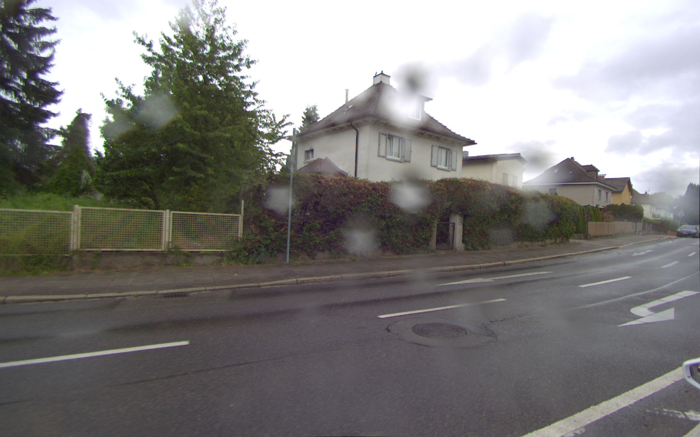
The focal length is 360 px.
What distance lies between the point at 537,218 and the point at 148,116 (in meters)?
17.7

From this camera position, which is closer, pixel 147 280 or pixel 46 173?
pixel 147 280

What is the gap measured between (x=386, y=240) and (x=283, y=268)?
15.8 feet

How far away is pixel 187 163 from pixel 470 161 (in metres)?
32.7

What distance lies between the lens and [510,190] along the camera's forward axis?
16028 mm

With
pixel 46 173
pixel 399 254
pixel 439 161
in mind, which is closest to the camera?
pixel 399 254

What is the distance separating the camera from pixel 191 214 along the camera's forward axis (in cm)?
1186

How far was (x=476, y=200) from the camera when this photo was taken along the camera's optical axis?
49.0 ft

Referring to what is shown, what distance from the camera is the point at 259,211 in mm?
10320

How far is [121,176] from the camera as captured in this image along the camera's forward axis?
12724 mm

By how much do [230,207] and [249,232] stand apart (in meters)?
0.87

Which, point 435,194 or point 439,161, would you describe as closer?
point 435,194

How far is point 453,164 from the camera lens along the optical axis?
79.3 feet

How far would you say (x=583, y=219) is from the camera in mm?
25318

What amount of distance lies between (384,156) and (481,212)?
698 centimetres

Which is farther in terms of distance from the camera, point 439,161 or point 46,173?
point 46,173

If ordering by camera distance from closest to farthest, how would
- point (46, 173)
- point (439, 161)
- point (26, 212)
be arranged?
point (26, 212), point (439, 161), point (46, 173)

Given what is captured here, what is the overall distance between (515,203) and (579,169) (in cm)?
4003

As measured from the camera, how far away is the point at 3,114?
84.4ft

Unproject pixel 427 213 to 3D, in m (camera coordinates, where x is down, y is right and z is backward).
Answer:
(-0.28, 2.85, -13.64)

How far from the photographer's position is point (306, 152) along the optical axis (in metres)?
24.8

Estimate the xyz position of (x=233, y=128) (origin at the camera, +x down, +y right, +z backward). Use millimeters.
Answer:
(-3022, -4008, -12090)

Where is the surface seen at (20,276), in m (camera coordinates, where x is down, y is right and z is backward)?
(1.05, -6.50, -7.03)
